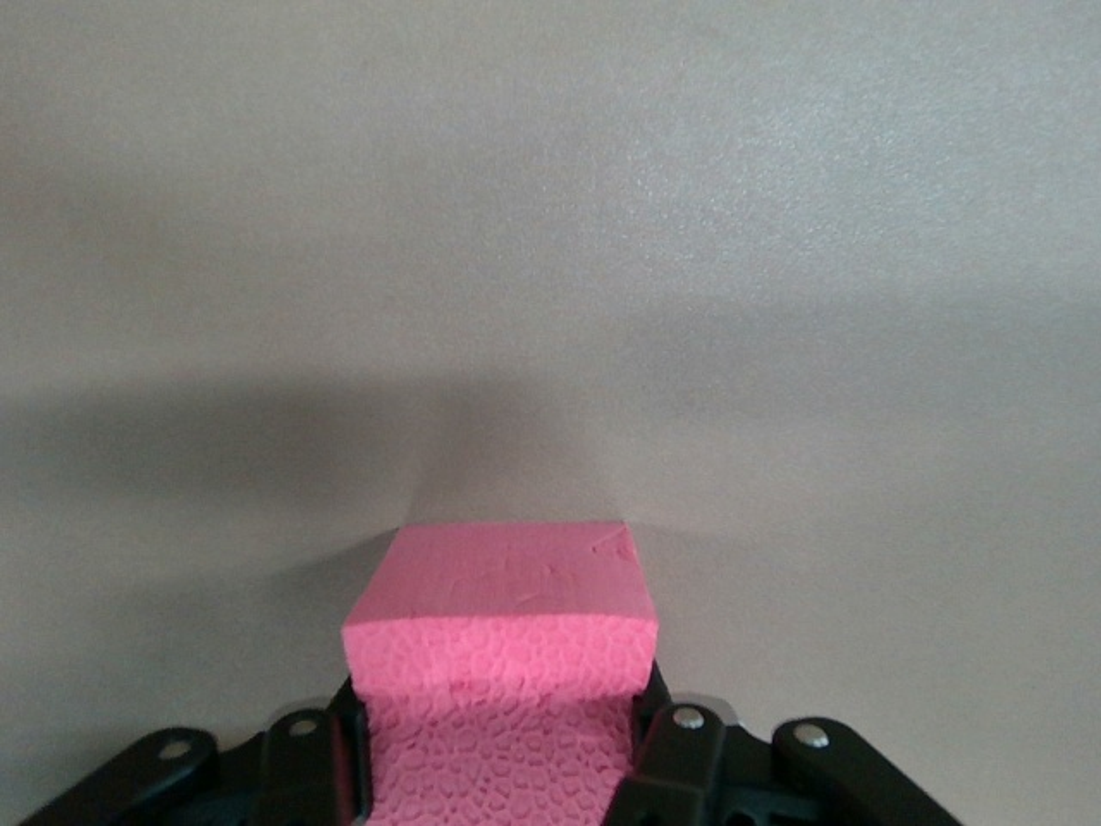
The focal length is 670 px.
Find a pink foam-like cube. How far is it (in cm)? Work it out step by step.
Pixel: (503, 641)
Opposite edges: (354, 676), (649, 672)
Span in the image = √((649 - 354)² + (676 - 672)²) = 295 px
Real span ≈ 5.5 cm
Distance = focal length · real span / span in the image = 670 · 5.5 / 295 = 12.5 cm
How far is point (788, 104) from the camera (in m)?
0.164
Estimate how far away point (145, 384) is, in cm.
16.9
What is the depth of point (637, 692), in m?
0.125
